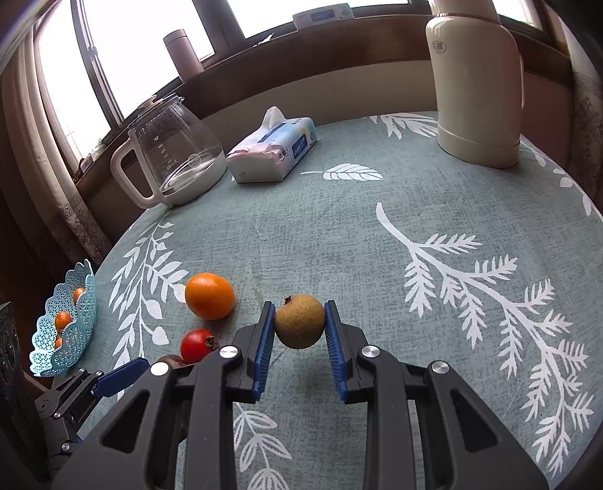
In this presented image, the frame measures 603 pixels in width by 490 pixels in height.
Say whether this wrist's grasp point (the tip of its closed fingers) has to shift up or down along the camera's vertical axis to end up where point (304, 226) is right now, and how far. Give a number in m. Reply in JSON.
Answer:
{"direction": "up", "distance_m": 0.057}

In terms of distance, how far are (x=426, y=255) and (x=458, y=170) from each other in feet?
0.43

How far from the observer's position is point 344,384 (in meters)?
0.07

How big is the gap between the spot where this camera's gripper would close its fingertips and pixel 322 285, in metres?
0.04

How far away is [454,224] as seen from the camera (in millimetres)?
156

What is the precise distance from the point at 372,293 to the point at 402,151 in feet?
0.68

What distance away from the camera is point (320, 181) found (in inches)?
10.16

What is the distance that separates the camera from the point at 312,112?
0.44 m

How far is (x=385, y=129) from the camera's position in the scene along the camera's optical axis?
0.31m

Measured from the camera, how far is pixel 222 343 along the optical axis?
0.16 metres

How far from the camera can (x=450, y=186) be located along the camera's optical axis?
0.18 meters

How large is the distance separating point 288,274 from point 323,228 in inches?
2.04

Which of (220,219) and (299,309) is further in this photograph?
(220,219)

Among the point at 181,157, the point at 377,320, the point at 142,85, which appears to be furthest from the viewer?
the point at 142,85

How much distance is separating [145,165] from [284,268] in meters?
0.33

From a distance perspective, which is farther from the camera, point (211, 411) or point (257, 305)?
point (257, 305)

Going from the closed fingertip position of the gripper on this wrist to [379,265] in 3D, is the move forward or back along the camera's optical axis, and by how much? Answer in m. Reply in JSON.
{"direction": "forward", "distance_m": 0.029}

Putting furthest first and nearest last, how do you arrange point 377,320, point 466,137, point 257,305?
point 466,137 > point 257,305 > point 377,320

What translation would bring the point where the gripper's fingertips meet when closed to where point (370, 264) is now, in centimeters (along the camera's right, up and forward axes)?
(5.0, 2.5, 3.3)

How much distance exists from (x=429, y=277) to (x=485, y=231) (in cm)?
7.0

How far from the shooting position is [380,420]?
4.7cm

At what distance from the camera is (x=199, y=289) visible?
15.8 cm

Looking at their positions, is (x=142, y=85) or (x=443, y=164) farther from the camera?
(x=142, y=85)

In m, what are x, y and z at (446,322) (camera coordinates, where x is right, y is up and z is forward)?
(0.087, -0.044, 0.113)

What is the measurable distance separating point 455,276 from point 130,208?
0.95m

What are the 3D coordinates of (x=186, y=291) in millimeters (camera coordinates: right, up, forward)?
(-89, -33, 165)

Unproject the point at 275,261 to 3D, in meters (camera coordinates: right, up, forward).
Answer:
(-0.021, -0.010, 0.197)
